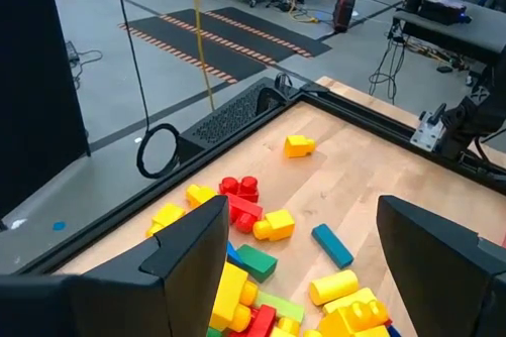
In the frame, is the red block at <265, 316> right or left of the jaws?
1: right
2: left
2: left
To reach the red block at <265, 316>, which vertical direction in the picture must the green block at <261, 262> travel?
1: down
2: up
1: down
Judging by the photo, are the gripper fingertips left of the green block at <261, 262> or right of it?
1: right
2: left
1: right
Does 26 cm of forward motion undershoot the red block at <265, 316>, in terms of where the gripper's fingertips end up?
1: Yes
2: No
2: No
